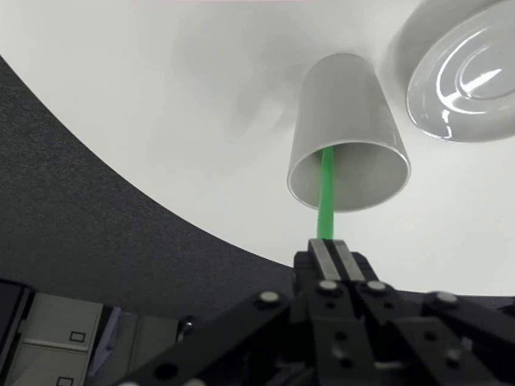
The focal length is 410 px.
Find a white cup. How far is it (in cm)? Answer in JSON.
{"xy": [345, 121], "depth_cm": 28.0}
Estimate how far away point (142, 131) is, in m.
0.427
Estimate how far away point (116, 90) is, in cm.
38.2
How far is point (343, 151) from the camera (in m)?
0.360
